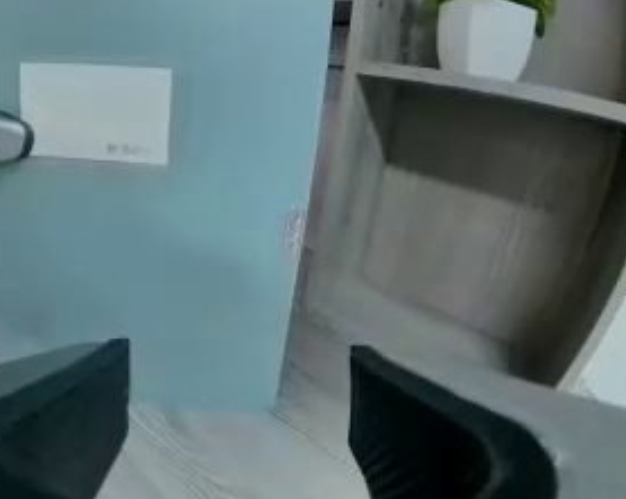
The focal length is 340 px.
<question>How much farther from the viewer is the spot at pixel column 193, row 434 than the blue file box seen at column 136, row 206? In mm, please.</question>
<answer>72 mm</answer>
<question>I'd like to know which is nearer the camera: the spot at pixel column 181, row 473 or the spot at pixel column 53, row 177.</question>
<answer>the spot at pixel column 53, row 177</answer>
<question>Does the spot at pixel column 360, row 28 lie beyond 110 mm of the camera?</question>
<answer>yes</answer>
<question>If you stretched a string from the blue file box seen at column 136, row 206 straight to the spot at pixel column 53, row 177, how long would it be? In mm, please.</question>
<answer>51 mm</answer>
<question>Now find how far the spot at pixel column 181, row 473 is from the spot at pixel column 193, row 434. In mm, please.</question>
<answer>33 mm</answer>
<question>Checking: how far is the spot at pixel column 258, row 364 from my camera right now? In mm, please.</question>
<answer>257 mm</answer>
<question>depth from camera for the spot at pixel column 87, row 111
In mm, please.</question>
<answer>139 mm</answer>
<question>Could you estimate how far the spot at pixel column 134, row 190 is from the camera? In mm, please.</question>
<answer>168 mm</answer>
